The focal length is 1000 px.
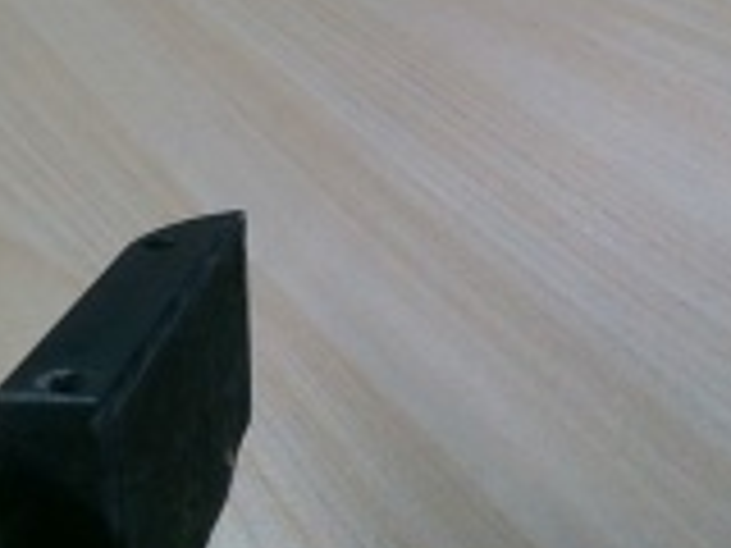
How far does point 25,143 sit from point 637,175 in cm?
13.4

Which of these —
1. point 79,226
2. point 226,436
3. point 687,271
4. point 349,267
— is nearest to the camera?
point 226,436

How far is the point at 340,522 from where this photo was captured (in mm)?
147

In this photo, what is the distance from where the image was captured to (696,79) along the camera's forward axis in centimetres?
18.0

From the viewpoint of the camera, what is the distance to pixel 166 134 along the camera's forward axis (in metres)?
0.213

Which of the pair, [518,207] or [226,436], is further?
[518,207]

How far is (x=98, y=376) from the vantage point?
7.1cm

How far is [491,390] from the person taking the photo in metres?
0.153

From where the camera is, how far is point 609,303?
0.512 ft

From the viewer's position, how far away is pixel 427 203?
0.180 metres

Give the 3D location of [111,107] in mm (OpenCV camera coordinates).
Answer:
(-56, -37, 224)

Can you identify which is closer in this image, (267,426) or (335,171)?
(267,426)

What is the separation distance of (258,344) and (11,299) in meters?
0.055

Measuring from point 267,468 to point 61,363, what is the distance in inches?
3.43

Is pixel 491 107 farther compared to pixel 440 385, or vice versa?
pixel 491 107

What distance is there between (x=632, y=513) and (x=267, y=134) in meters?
0.108

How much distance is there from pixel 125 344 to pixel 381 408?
0.086m

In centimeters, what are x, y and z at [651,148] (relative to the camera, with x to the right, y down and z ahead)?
(5.1, -2.2, 17.3)

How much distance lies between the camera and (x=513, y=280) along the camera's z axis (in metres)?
0.164

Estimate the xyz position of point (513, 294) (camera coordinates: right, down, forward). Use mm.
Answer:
(25, 3, 163)

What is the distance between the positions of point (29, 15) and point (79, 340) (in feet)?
0.671

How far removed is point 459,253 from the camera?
17.1 cm

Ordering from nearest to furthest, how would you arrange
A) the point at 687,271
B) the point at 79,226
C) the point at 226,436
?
the point at 226,436
the point at 687,271
the point at 79,226
